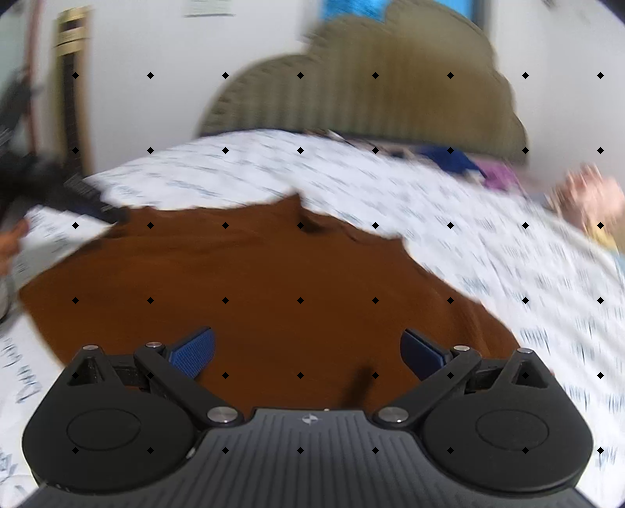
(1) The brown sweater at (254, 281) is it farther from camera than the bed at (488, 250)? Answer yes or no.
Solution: no
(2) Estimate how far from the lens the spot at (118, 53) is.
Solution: roughly 68.2 cm
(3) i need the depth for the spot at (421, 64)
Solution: roughly 103.8 cm
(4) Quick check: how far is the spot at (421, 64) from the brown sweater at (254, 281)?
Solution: roughly 133.7 cm
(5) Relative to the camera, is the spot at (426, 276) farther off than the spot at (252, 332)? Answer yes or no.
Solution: yes
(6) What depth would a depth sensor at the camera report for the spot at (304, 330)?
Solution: roughly 21.0 cm
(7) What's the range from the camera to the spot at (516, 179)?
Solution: roughly 86.5 cm
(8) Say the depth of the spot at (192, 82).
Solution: roughly 86.8 cm
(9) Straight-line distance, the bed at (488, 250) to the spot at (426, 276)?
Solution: roughly 15.1 cm
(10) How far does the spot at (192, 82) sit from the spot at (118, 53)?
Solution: roughly 33.9 cm
